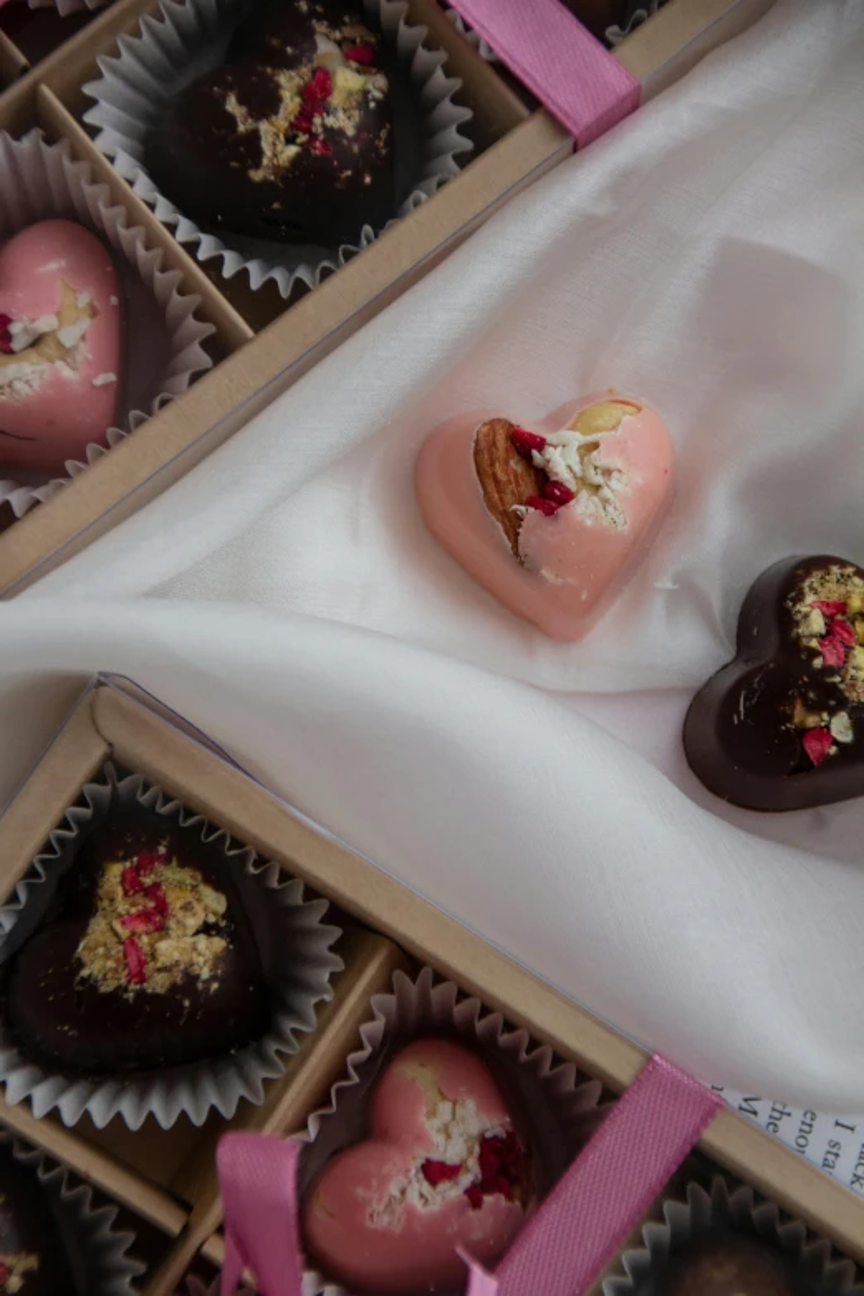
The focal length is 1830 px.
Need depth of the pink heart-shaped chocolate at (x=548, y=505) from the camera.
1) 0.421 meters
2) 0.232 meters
2)
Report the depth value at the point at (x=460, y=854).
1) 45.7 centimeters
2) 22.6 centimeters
2)
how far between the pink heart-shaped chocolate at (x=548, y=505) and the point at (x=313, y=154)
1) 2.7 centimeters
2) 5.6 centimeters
2)
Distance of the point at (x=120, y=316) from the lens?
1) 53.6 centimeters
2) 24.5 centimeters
2)
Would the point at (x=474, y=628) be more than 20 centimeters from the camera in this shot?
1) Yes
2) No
1)
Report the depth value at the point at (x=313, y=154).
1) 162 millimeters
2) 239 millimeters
2)
